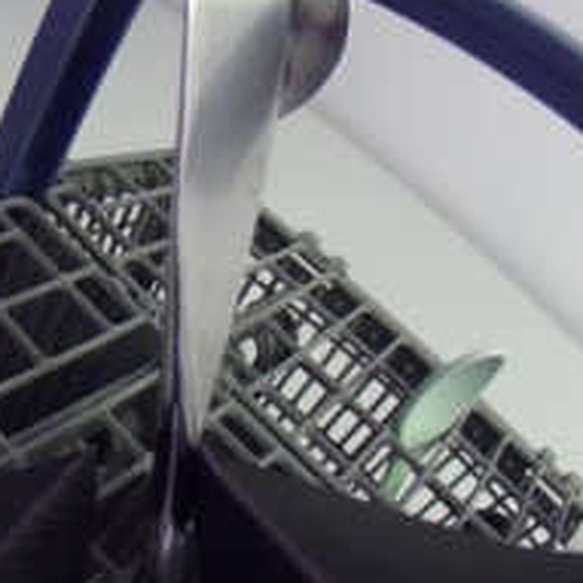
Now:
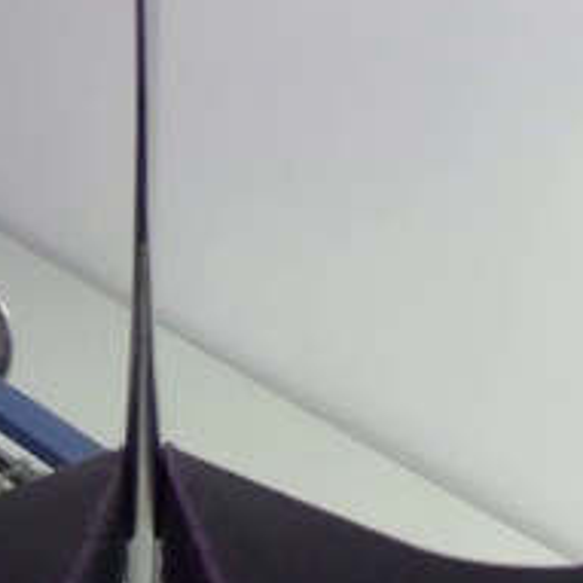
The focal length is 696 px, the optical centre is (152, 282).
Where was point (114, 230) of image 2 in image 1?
hidden
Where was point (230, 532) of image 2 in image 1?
on the gripper
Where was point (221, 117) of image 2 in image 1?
out of view
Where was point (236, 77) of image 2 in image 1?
out of view
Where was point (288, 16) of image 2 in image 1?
out of view
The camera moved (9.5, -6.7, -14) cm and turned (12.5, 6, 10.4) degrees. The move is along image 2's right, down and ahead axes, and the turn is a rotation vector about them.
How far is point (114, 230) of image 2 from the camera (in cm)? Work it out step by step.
In image 1: hidden, so can't triangulate
Depth ≈ 82.2 cm
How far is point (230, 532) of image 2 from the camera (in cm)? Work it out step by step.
In image 1: it moves with the camera, so can't triangulate
Depth ≈ 6.3 cm
